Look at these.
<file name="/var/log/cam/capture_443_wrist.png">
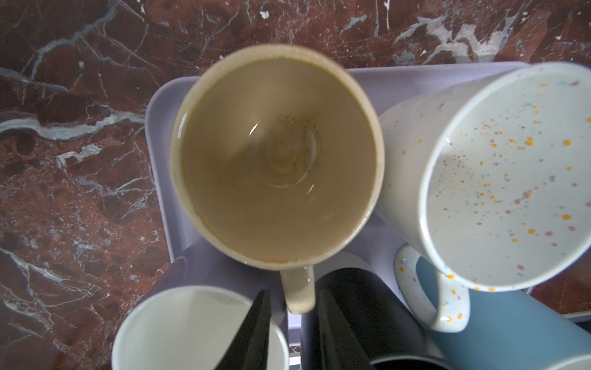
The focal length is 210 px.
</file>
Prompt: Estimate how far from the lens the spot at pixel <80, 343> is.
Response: 7.9 inches

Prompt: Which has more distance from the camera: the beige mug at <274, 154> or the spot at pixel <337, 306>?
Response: The beige mug at <274, 154>

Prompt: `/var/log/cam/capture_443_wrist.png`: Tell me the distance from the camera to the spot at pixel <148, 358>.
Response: 4.7 inches

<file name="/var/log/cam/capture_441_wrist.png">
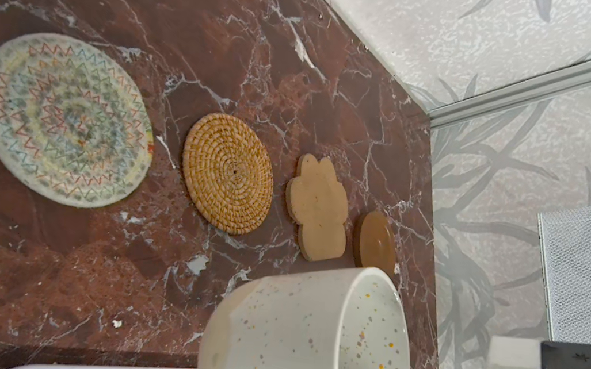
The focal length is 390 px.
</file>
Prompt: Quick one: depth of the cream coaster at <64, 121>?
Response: 10.8 inches

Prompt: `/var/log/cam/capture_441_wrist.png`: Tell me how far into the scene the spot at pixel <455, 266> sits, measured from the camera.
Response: 31.5 inches

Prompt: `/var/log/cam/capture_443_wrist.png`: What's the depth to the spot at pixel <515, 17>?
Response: 6.3 inches

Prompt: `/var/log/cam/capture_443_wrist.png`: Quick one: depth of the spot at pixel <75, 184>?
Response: 6.7 inches

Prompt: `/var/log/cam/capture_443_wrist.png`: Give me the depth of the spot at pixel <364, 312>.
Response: 4.5 inches

